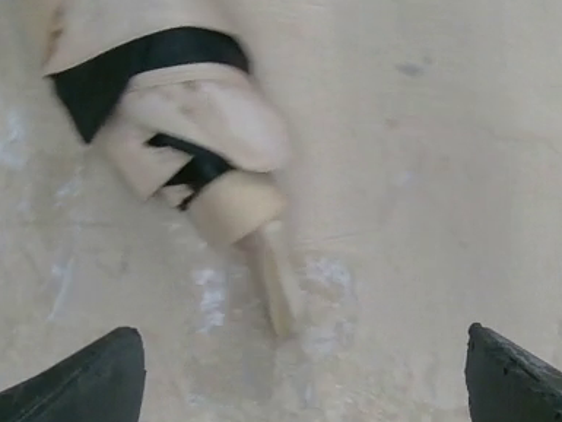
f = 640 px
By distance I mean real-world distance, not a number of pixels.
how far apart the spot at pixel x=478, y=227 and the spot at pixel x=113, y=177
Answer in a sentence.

The spot at pixel x=478, y=227 and the spot at pixel x=113, y=177 are 18.1 centimetres apart.

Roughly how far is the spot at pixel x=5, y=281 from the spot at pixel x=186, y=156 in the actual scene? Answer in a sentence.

The distance separating the spot at pixel x=5, y=281 and the spot at pixel x=186, y=156 is roughly 9.8 centimetres.

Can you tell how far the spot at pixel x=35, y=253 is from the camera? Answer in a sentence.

The distance from the camera to the spot at pixel x=35, y=253 is 27.5 centimetres.

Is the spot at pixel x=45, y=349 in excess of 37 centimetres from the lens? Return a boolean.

false

